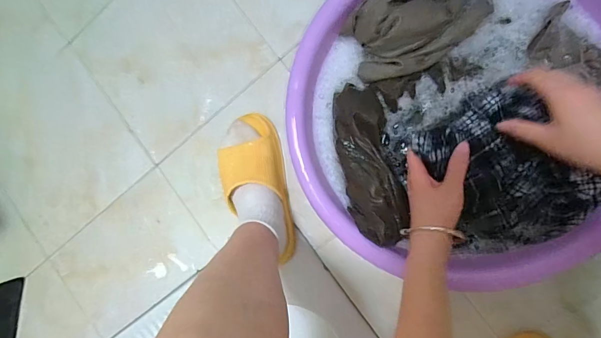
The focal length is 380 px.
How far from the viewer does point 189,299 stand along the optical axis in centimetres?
30.9

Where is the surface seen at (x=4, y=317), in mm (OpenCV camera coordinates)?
(-570, 286, 725)

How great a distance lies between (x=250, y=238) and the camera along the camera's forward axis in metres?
0.458

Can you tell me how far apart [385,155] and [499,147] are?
13.3 centimetres

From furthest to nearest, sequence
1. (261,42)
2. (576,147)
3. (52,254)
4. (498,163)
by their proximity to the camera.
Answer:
(52,254) → (261,42) → (498,163) → (576,147)

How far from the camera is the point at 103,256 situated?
2.386 ft

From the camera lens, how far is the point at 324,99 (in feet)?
1.658

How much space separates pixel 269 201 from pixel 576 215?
39.2 centimetres

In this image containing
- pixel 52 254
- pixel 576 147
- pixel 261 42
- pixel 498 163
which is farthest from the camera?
pixel 52 254

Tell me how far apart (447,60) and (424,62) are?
31 mm

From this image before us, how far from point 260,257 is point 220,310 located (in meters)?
0.126

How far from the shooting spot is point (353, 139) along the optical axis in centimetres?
46.3

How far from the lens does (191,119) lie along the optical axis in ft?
2.207

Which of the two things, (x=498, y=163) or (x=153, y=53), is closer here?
(x=498, y=163)

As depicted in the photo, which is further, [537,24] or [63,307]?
[63,307]

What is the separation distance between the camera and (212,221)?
681mm

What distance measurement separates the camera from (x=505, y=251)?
1.534 ft

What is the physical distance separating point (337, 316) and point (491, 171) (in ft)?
1.162

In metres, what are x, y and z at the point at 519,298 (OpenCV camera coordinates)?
(0.347, 0.204, 0.595)

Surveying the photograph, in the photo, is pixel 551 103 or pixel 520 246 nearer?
pixel 551 103

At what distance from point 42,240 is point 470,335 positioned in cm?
79.0

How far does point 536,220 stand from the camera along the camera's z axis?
456mm

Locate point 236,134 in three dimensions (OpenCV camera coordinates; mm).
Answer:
(-105, -57, 621)
